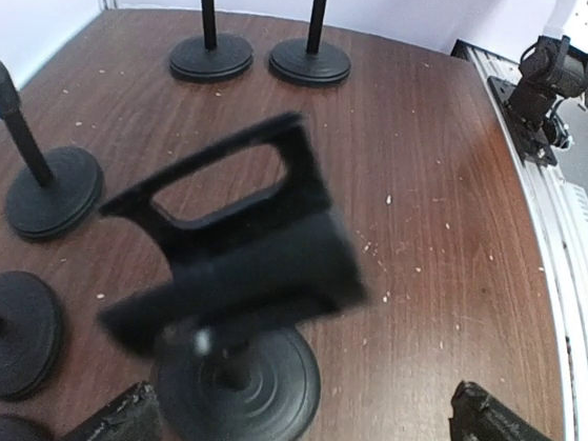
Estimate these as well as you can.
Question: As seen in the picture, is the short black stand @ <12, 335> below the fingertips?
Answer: no

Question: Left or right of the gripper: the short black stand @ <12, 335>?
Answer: left

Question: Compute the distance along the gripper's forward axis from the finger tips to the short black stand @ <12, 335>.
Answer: 8.1 centimetres

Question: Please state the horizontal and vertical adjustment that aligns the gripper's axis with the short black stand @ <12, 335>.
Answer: left 22.4 centimetres / down 7.2 centimetres

